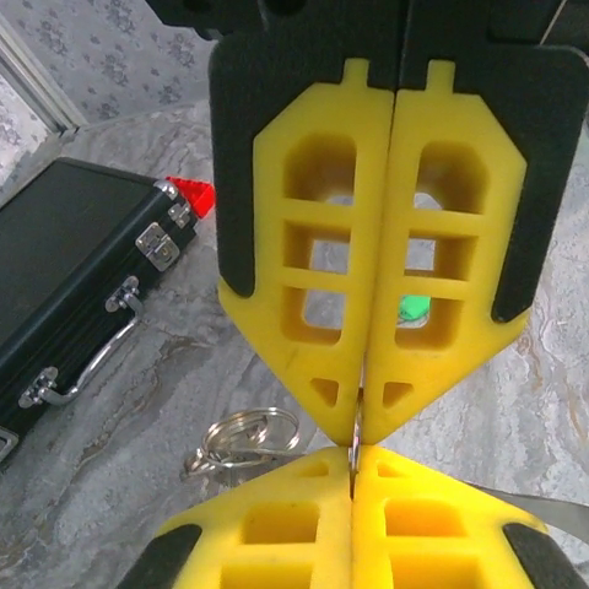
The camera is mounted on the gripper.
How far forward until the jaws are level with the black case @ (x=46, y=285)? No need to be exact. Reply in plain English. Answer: That'd be 11 inches.
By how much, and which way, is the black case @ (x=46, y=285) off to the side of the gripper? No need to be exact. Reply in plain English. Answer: It's 10 inches left.
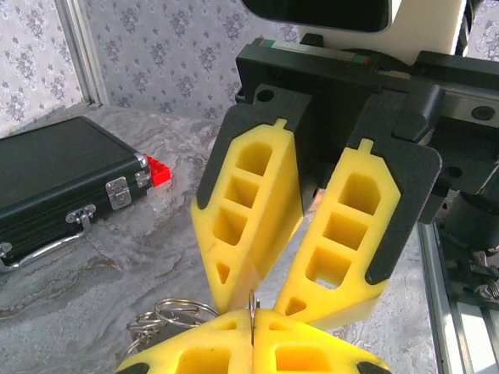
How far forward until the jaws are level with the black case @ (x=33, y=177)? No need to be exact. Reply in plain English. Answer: That'd be 12 inches.
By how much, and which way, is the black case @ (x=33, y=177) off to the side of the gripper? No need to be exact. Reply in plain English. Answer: It's 10 inches left.
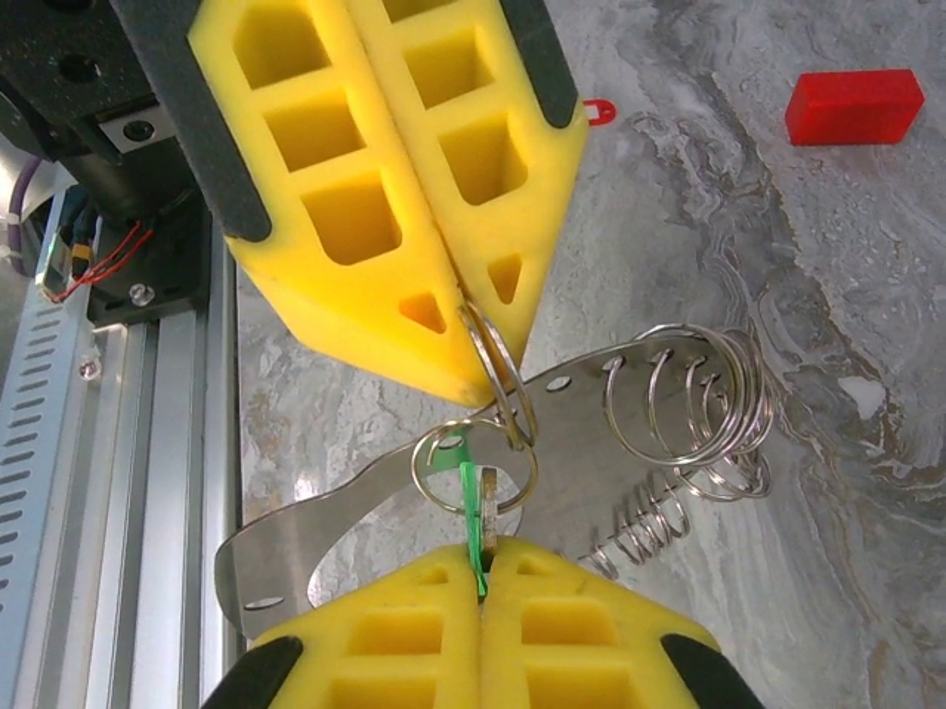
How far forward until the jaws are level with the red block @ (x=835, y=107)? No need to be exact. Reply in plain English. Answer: That'd be 11 inches.
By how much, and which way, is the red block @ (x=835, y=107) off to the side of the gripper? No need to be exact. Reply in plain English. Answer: It's 8 inches right.
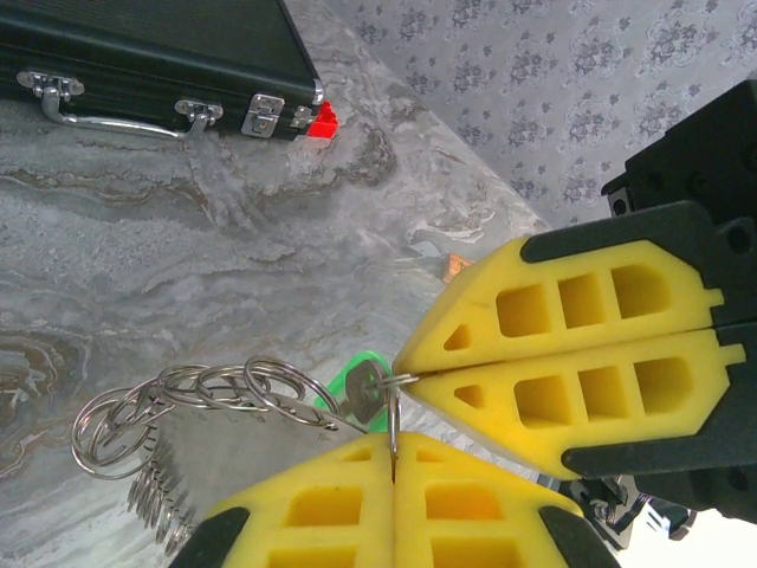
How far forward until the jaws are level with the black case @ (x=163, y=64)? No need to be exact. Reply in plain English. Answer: That'd be 11 inches.
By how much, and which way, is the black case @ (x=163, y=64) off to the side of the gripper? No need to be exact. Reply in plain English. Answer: It's 6 inches left.
